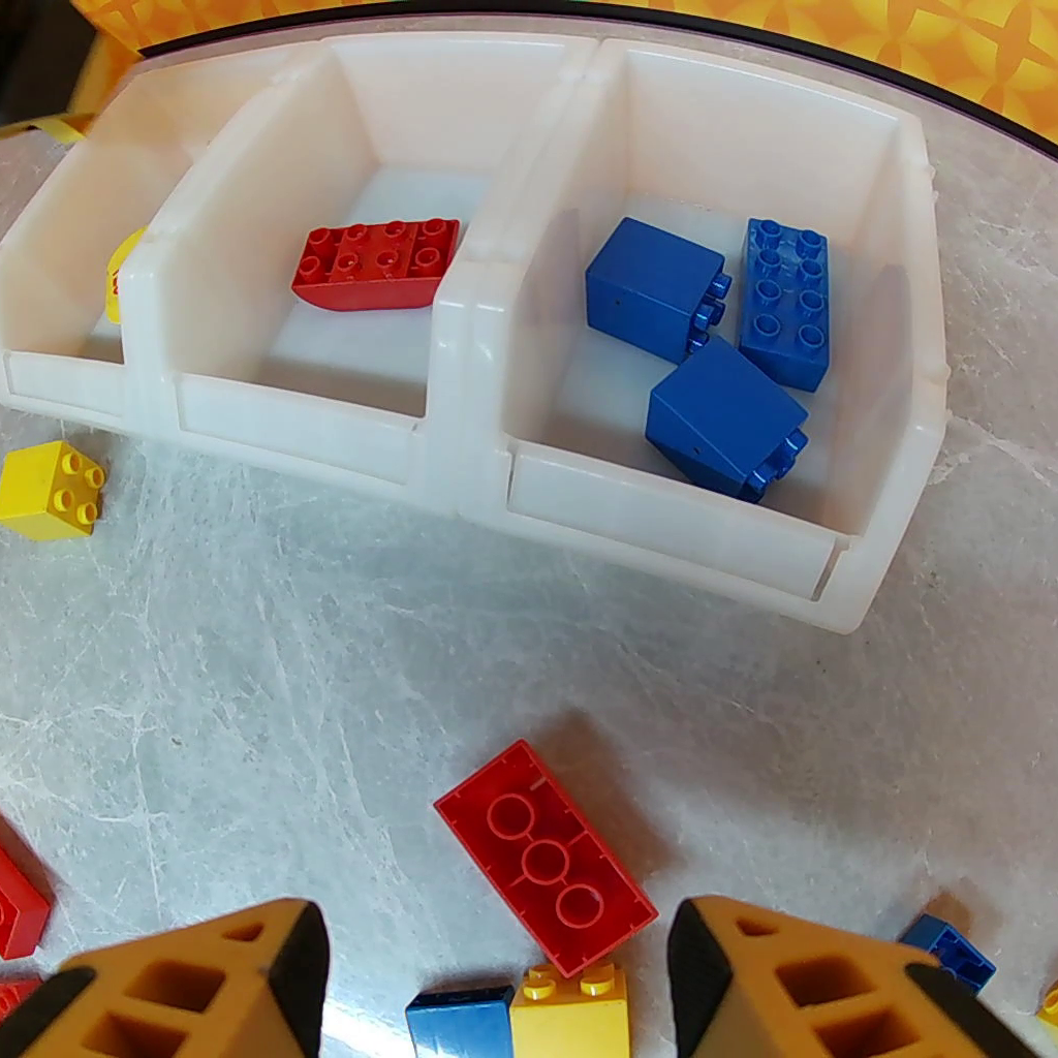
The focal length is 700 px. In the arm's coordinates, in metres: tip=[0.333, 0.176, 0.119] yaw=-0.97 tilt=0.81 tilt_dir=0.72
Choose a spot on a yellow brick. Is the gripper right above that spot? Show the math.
Yellow brick: pixel (582, 1016)
Where the gripper would land: (534, 856)
Error right in the picture ≈ 0.013 m
Error up in the picture ≈ -0.046 m
Picture right, in the arm's axes = (cos(yaw), sin(yaw)) = (cos(-0.97), sin(-0.97)) = (0.565, -0.825)
Picture up, in the arm's axes = (-sin(yaw), cos(yaw)) = (0.825, 0.565)
Move = error right * picture right + error up * picture up = 0.013 * (0.565, -0.825) + (-0.046) * (0.825, 0.565) = (-0.031, -0.037) m
Target = tip + move = (0.333, 0.176) + (-0.031, -0.037) = (0.302, 0.139) m
Length of the move = sqrt((-0.031)^2 + (-0.037)^2) = 0.048 m
Lined up (within 0.02 m)? 0.048 >= 0.02, so no
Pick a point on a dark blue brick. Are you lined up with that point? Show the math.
Dark blue brick: pixel (728, 428)
Where the gripper would land: (534, 856)
Error right in the picture ≈ 0.061 m
Error up in the picture ≈ 0.116 m
Picture right, in the arm's axes = (cos(yaw), sin(yaw)) = (cos(-0.97), sin(-0.97)) = (0.565, -0.825)
Picture up, in the arm's axes = (-sin(yaw), cos(yaw)) = (0.825, 0.565)
Move = error right * picture right + error up * picture up = 0.061 * (0.565, -0.825) + 0.116 * (0.825, 0.565) = (0.130, 0.015) m
Target = tip + move = (0.333, 0.176) + (0.130, 0.015) = (0.463, 0.191) m
Length of the move = sqrt(0.130^2 + 0.015^2) = 0.131 m
Lined up (within 0.02 m)? 0.131 >= 0.02, so no
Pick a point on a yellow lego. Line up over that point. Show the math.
Yellow lego: pixel (49, 487)
Where the gripper would land: (534, 856)
Error right in the picture ≈ -0.187 m
Error up in the picture ≈ 0.126 m
Picture right, in the arm's axes = (cos(yaw), sin(yaw)) = (cos(-0.97), sin(-0.97)) = (0.565, -0.825)
Picture up, in the arm's axes = (-sin(yaw), cos(yaw)) = (0.825, 0.565)
Move = error right * picture right + error up * picture up = -0.187 * (0.565, -0.825) + 0.126 * (0.825, 0.565) = (-0.002, 0.225) m
Target = tip + move = (0.333, 0.176) + (-0.002, 0.225) = (0.331, 0.401) m
Length of the move = sqrt((-0.002)^2 + 0.225^2) = 0.225 m
Lined up to begin with (within 0.02 m)? 0.225 >= 0.02, so no
